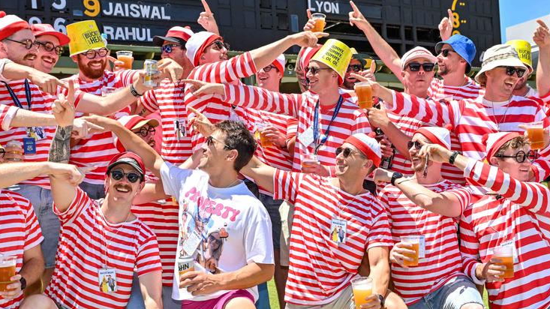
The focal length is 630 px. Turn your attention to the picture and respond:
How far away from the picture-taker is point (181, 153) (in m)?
4.92

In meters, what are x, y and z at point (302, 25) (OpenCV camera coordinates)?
(0.68, -3.12, 15.57)

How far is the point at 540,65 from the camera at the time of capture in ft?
17.7

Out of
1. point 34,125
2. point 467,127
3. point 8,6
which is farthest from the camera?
point 8,6

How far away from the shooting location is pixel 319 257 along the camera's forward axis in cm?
410

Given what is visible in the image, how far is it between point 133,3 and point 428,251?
11.4 m

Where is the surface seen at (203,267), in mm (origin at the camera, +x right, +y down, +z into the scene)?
(-446, 709, 3927)

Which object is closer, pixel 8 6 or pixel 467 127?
pixel 467 127

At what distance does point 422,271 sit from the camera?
4133mm

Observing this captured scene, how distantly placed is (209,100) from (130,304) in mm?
1642

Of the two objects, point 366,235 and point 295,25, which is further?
point 295,25

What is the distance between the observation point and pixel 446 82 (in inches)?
221

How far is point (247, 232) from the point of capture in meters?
3.93

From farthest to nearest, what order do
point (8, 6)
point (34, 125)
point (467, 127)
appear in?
point (8, 6)
point (467, 127)
point (34, 125)

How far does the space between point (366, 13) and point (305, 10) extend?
1807 millimetres

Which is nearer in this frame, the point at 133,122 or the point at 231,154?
the point at 231,154

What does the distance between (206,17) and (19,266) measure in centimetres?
338

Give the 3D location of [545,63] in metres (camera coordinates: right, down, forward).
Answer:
(2.29, -0.77, 5.31)

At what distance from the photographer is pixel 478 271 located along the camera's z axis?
3.94m

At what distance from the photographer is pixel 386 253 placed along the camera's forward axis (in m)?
4.07

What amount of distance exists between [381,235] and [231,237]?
3.27ft

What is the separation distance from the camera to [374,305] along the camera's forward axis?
3.63 m

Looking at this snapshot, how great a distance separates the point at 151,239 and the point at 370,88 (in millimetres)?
1841
